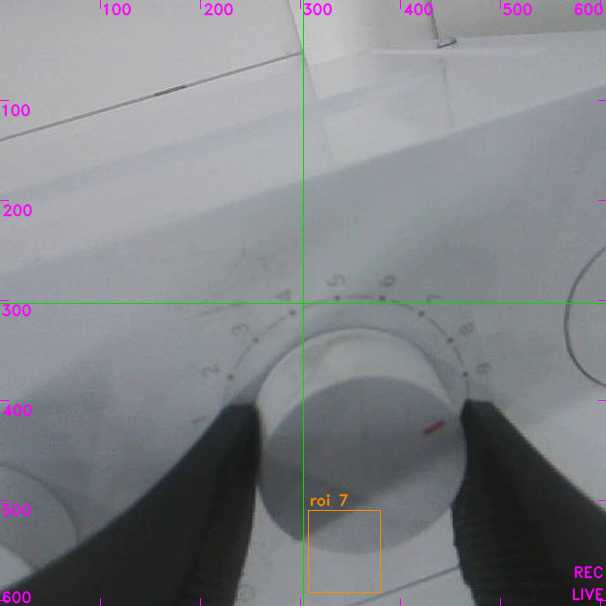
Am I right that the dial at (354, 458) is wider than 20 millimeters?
yes
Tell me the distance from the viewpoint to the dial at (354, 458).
104 millimeters
